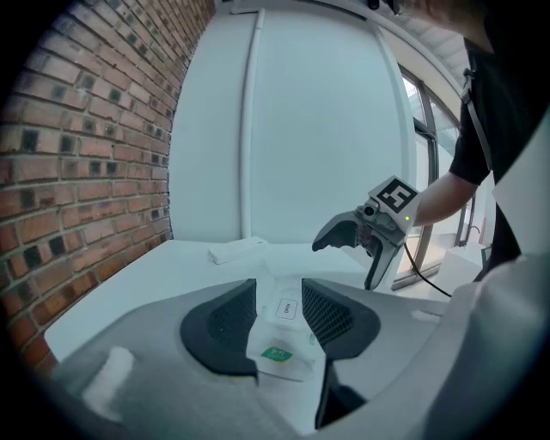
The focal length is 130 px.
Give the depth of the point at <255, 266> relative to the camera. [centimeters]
approx. 39.6 cm
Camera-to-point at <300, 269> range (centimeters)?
approx. 39.3 cm
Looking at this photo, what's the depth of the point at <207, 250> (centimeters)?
approx. 47.4 cm
